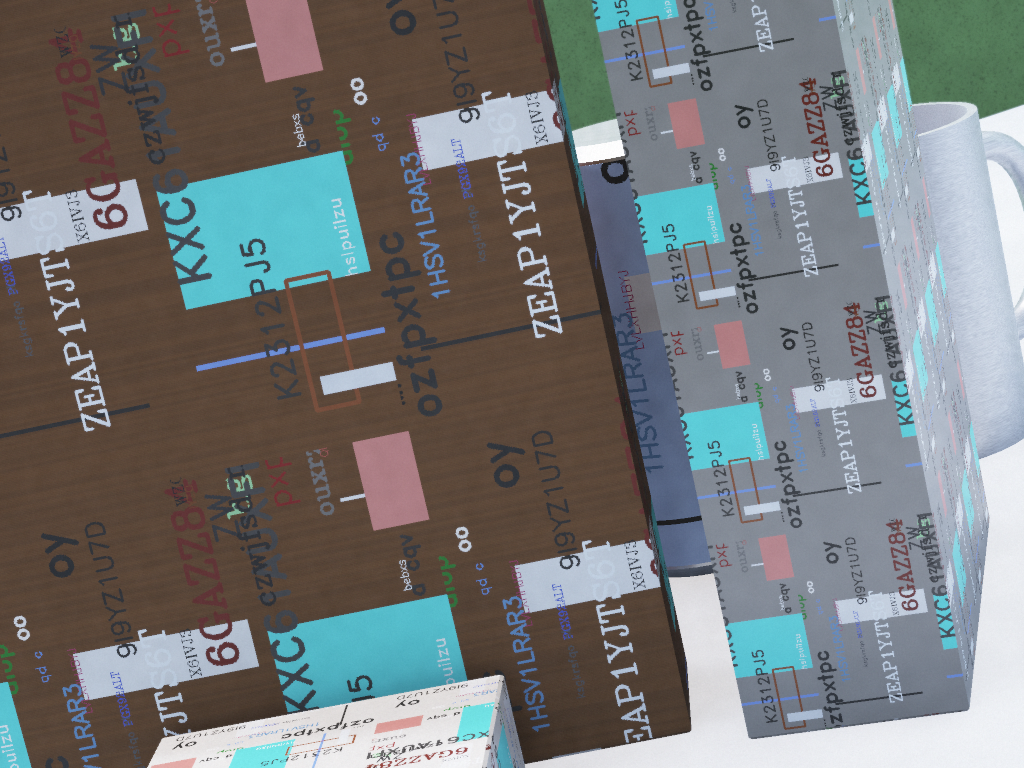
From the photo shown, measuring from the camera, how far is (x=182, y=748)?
702mm

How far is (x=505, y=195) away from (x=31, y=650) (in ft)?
0.557

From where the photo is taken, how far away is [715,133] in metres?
0.658

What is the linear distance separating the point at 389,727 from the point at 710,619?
0.143m

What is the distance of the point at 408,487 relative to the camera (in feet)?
2.293

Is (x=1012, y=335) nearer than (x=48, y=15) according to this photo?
No

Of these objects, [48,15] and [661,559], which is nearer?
[48,15]

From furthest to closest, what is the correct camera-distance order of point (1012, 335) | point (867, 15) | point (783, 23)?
point (1012, 335)
point (867, 15)
point (783, 23)

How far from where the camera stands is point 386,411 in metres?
0.694

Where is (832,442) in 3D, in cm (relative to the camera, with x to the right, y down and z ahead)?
(7.7, 1.4, 67.3)

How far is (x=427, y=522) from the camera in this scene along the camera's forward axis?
0.701 m

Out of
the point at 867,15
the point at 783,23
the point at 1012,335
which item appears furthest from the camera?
the point at 1012,335

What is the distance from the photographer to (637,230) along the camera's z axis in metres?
0.808

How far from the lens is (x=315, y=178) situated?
681mm

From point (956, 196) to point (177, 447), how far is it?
295mm

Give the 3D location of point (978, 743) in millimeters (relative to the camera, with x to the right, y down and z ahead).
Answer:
(111, 86, 663)

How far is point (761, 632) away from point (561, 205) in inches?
4.59

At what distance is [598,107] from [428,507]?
3712mm

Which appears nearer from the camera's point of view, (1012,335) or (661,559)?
(661,559)

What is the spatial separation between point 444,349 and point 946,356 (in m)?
0.162

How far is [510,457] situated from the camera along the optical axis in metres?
0.696

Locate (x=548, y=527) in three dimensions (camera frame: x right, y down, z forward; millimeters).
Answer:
(9, 36, 700)

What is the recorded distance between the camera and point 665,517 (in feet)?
2.724
